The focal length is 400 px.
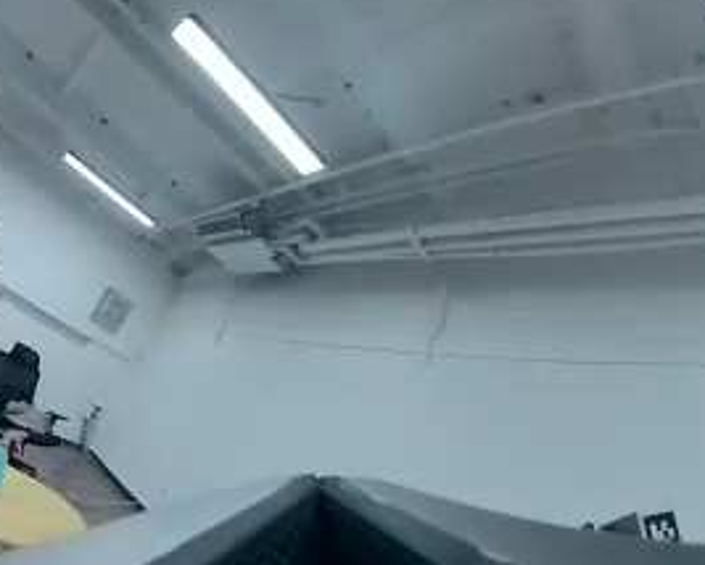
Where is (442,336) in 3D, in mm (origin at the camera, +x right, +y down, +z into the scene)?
(712, 430, 3125)

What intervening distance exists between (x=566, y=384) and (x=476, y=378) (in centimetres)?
61.8

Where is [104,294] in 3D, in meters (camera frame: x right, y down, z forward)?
(-3.771, 0.201, 5.420)

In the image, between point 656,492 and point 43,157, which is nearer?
point 656,492

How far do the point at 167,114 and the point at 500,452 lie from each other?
428.3cm

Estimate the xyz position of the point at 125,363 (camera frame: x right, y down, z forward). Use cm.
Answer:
(-357.0, 130.3, 567.4)

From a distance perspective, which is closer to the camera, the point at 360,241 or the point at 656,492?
the point at 656,492

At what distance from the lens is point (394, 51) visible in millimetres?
2767

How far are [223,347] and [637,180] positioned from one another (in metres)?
4.537

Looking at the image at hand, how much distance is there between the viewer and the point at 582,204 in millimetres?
2908

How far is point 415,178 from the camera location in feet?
11.375

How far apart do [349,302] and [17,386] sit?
3.343m

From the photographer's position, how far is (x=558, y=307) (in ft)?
8.902

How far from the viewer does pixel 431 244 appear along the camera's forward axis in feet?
9.852

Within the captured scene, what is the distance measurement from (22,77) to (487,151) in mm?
5028

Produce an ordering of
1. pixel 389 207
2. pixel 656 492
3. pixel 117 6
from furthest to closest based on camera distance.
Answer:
1. pixel 389 207
2. pixel 117 6
3. pixel 656 492

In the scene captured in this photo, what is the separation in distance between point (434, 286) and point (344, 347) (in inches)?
38.44

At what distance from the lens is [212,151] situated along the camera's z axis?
407.3cm

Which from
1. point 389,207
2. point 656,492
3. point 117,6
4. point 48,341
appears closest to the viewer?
point 656,492

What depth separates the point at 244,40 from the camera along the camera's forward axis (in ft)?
9.701

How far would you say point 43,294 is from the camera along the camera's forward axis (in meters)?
4.715

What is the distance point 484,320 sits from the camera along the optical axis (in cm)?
299.4
